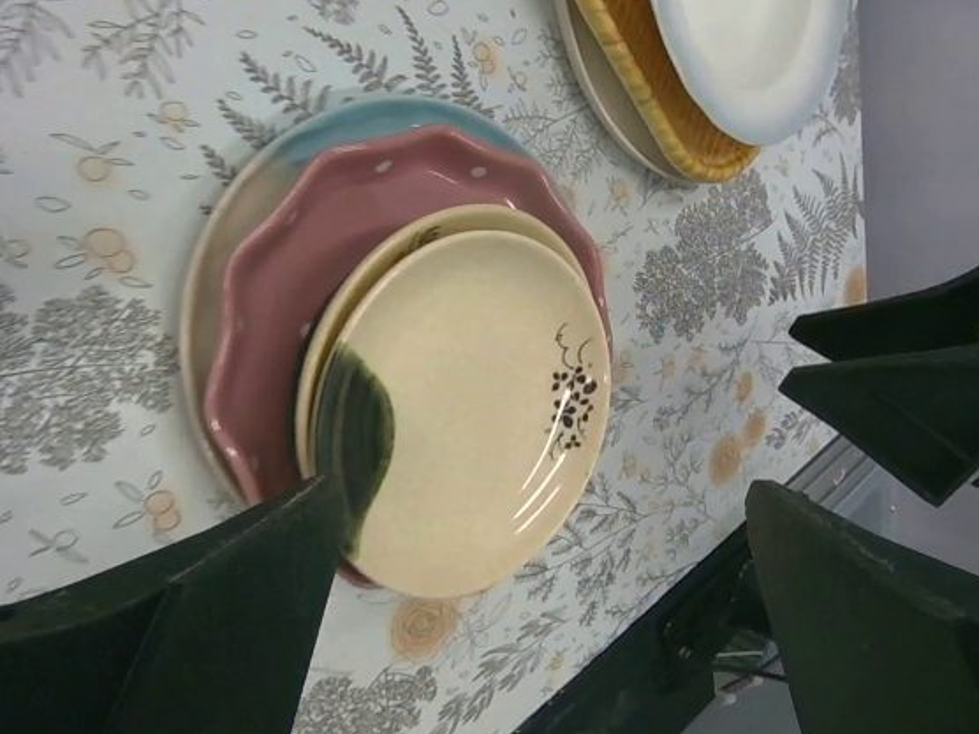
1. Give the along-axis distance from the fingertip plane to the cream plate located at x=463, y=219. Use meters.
0.13 m.
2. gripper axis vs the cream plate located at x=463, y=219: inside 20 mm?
No.
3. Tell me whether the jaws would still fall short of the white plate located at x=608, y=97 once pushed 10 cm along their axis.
Yes.
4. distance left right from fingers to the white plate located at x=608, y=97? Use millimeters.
Right: 29 mm.
